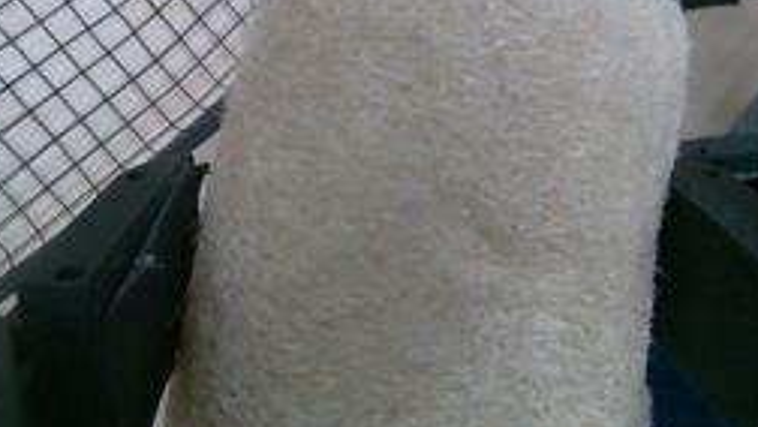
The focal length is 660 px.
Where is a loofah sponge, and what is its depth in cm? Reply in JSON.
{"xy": [410, 371], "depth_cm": 7.2}
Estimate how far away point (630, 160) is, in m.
0.08
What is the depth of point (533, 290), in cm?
7.3
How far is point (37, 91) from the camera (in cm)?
25.3
